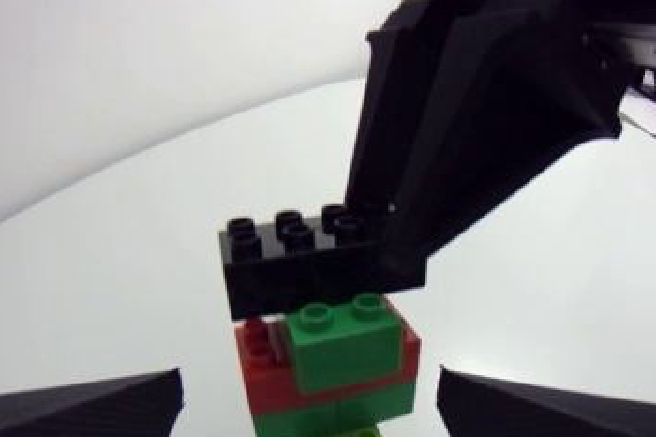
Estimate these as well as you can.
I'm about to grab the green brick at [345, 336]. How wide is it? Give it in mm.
around 23 mm
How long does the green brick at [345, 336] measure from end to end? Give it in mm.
around 33 mm
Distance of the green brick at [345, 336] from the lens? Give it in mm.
around 116 mm
